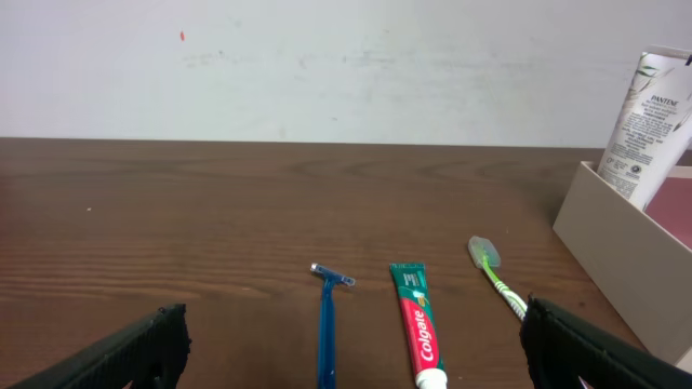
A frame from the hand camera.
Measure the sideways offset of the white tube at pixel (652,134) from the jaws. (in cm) 27.3 centimeters right
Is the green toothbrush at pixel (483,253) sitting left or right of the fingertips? right
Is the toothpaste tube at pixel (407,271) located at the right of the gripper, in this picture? yep
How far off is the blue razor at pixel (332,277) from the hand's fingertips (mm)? around 248 millimeters
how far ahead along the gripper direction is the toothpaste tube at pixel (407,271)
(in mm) around 203 millimeters
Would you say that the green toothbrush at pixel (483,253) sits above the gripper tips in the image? yep
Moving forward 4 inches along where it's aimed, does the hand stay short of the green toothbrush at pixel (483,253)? yep
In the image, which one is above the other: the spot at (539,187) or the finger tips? the spot at (539,187)
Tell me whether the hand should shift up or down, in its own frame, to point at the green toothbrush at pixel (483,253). down
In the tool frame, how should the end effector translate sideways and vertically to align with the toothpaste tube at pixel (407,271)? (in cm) 5.8 centimeters right / 14.5 centimeters down
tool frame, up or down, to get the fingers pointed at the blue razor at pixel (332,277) down
